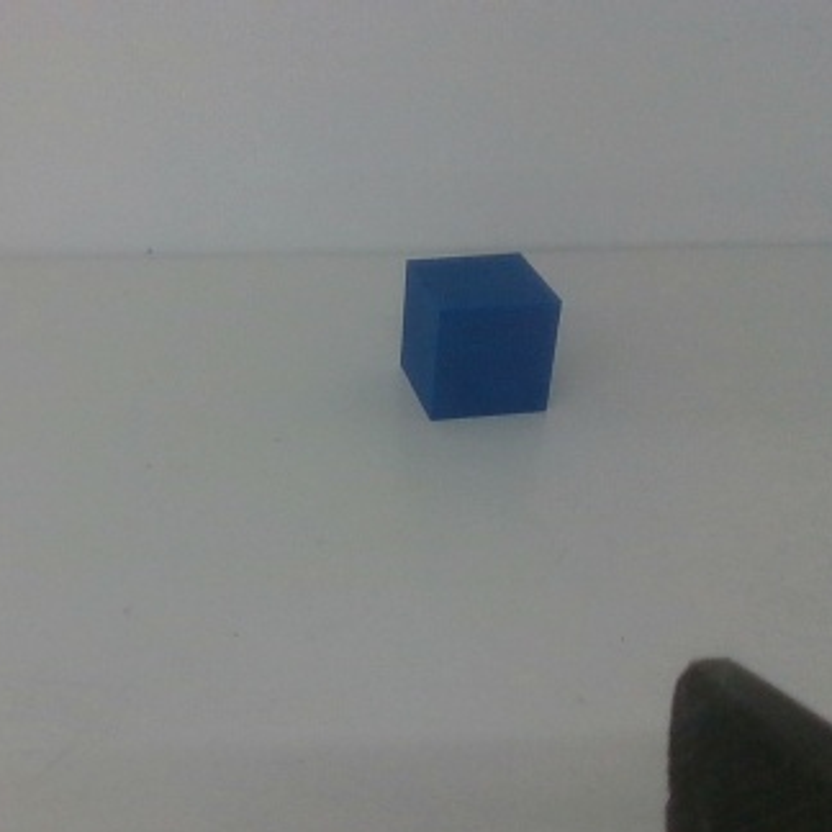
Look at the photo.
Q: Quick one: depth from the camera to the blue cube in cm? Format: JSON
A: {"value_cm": 46.2}
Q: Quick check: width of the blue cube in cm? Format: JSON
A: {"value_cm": 6.6}
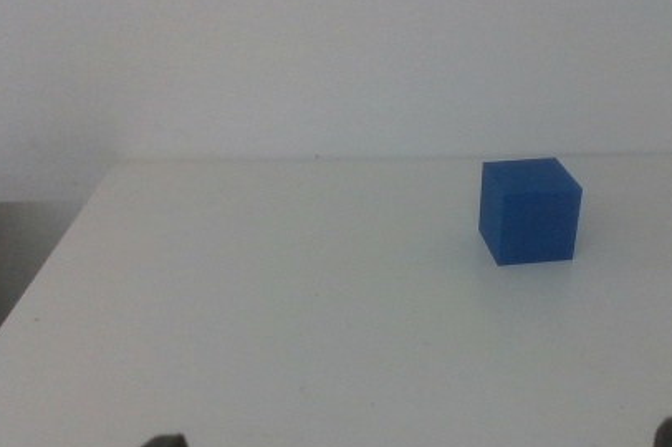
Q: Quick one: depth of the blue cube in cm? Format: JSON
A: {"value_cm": 46.0}
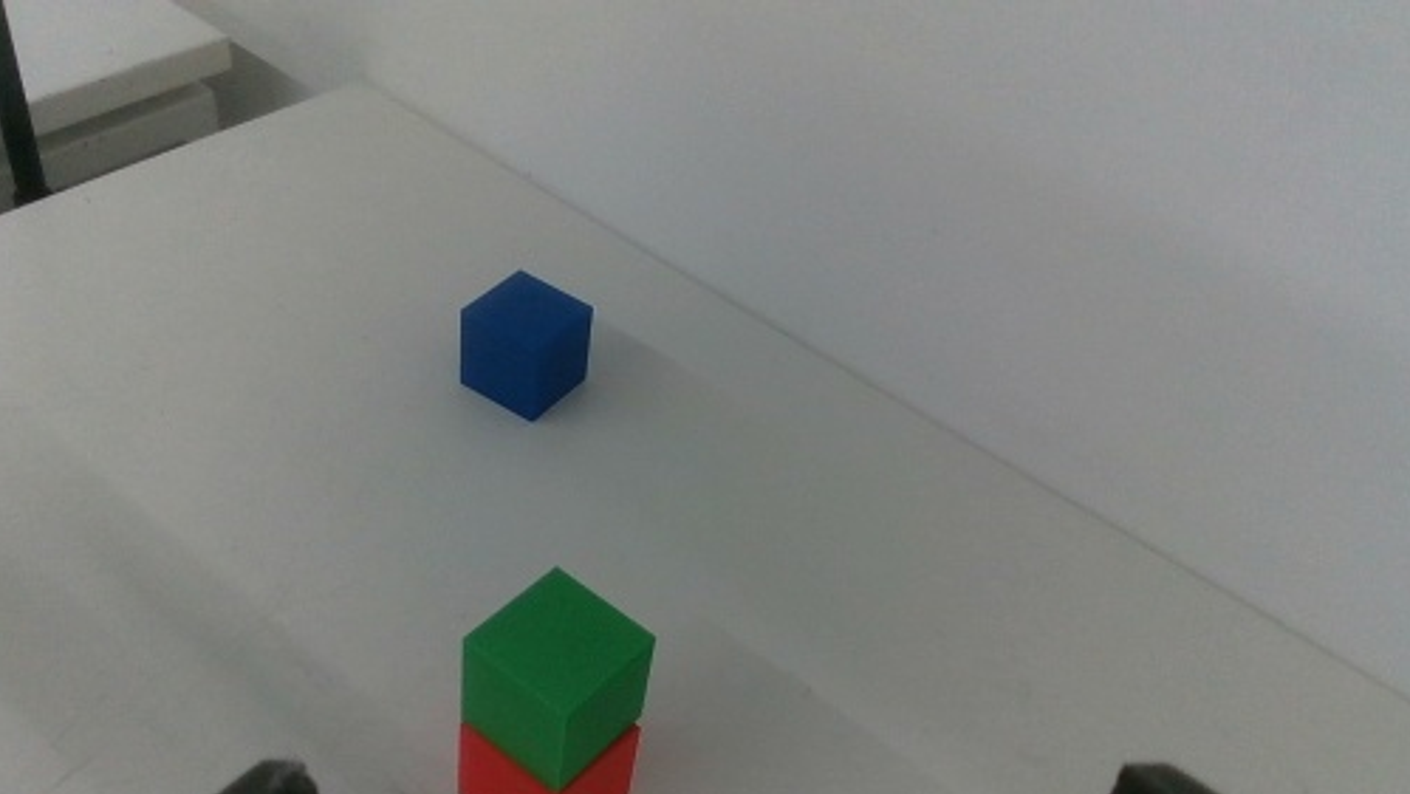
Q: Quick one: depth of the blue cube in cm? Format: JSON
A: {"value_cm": 67.1}
